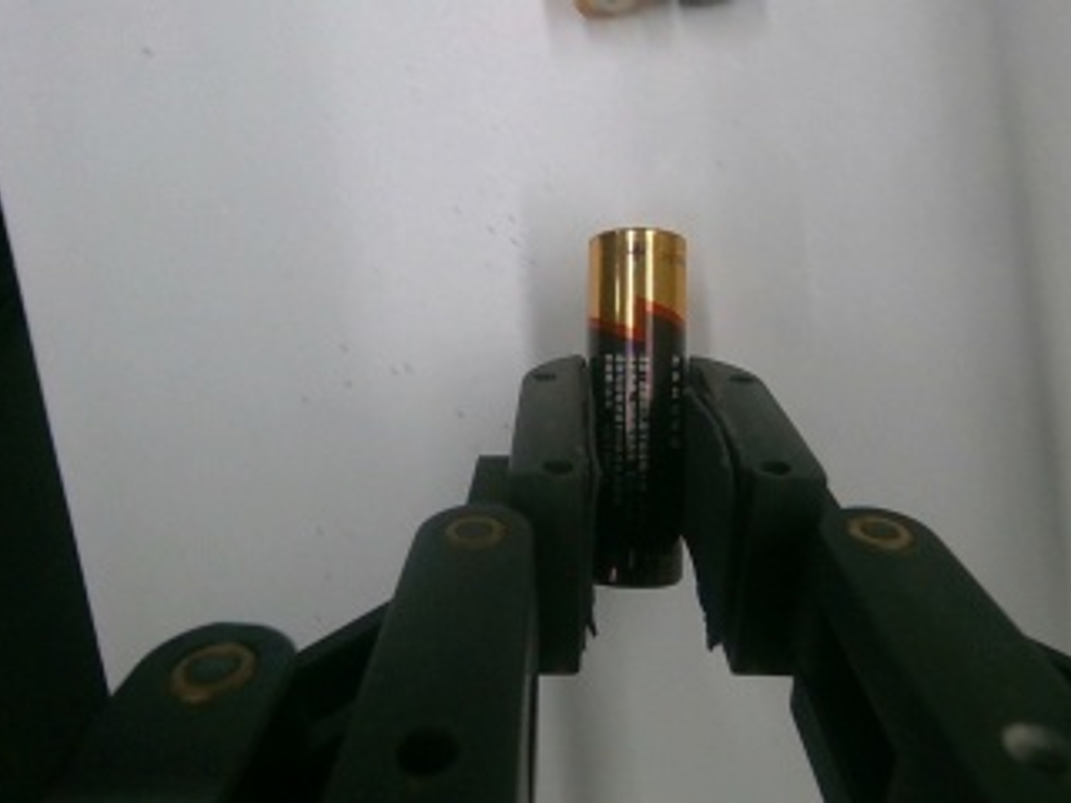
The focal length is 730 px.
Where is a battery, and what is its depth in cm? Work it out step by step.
Location: (634, 255)
Edges: (637, 229), (637, 587)
Size in the image = 587 - 229 = 358 px
True size: about 5.1 cm
Depth = focal length * true size / size in the image = 730 * 5.1 / 358 = 10.4 cm
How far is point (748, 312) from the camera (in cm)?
12.5
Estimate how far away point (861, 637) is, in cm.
6.3
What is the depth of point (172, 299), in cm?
12.3
